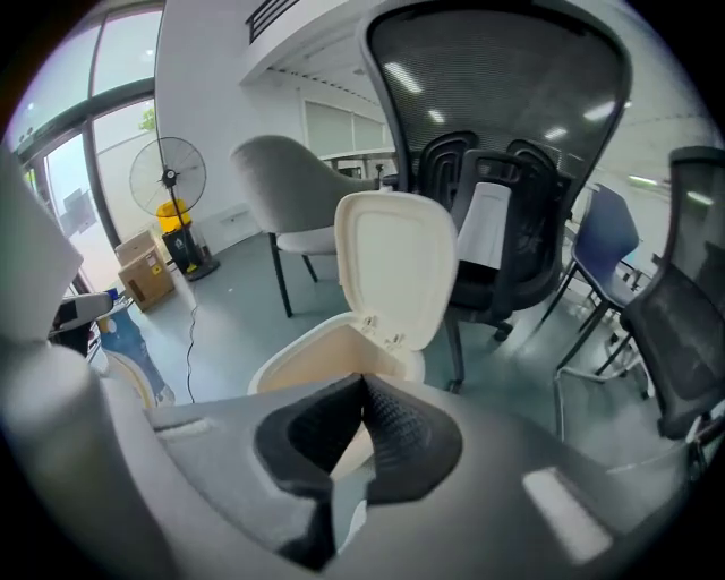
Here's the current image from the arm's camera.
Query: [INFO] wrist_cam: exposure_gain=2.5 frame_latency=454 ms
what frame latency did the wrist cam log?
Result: The logged frame latency was 454 ms.
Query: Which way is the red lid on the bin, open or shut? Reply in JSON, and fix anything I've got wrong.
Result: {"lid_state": "open", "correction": "the lid is cream/off-white, not red"}
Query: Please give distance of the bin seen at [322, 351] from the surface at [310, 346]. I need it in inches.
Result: 1.3 in
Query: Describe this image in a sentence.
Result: A fisheye wrist view of a grey gripper with black textured fingers in front of an open cream bin, with several chairs, a standing fan and cardboard boxes in a bright room.
